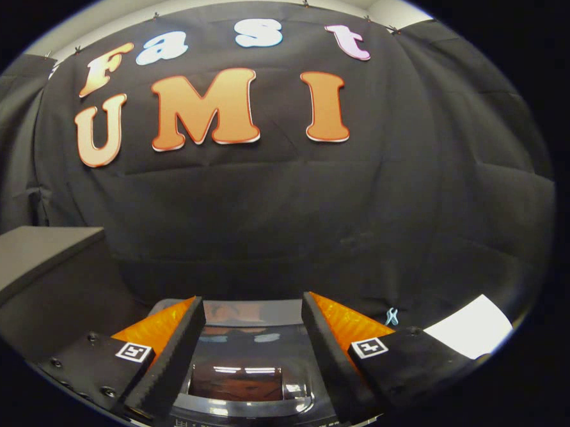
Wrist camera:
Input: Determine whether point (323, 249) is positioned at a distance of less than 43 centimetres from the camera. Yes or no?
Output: No
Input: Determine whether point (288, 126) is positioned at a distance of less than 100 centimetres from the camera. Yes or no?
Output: Yes
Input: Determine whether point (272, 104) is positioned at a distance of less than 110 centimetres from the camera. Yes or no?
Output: Yes
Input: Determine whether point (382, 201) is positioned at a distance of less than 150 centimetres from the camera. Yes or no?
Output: Yes
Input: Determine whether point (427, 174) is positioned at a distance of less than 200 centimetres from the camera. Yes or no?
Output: Yes
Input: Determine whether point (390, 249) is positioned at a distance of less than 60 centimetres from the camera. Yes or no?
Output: No
